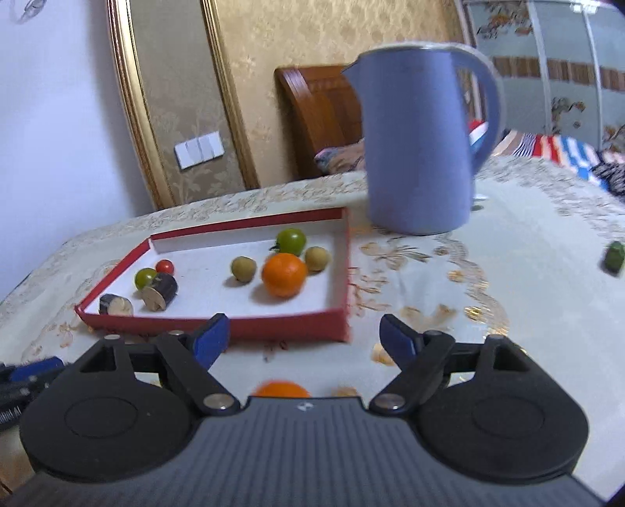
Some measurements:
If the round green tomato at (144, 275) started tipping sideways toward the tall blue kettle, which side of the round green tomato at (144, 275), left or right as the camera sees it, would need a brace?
right
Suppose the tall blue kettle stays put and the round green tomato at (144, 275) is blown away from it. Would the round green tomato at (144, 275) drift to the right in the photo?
no
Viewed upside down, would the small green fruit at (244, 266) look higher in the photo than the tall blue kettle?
yes
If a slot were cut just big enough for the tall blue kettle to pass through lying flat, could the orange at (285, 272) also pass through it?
yes
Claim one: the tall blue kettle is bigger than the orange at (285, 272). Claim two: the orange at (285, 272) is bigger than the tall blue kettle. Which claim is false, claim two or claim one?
claim two
